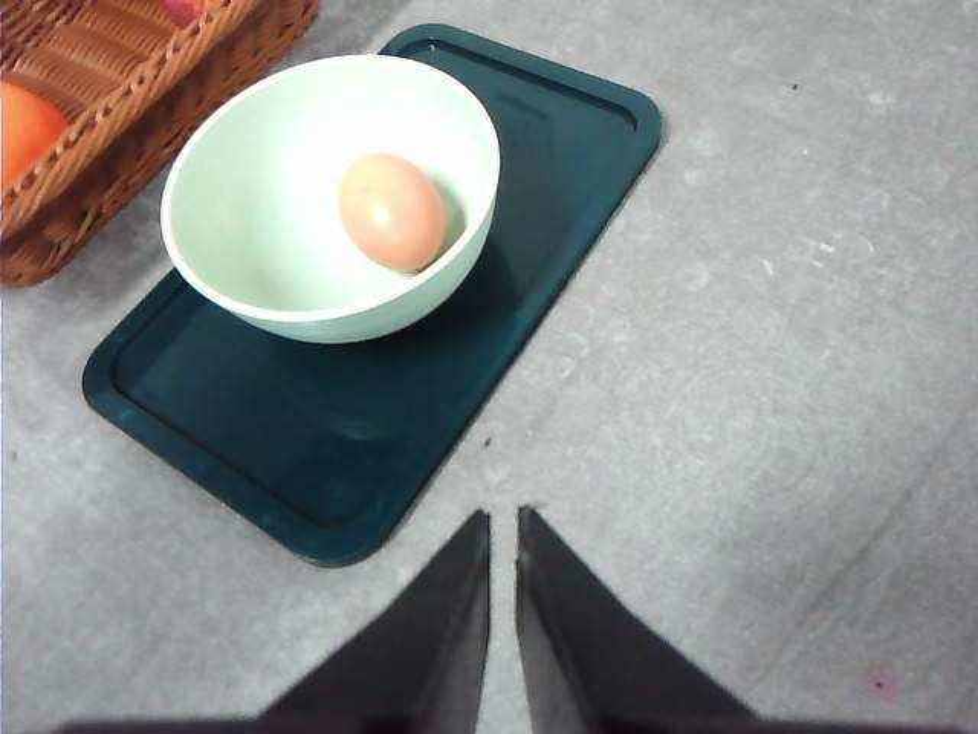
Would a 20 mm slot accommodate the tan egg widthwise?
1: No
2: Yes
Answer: 1
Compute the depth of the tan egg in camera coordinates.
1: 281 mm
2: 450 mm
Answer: 1
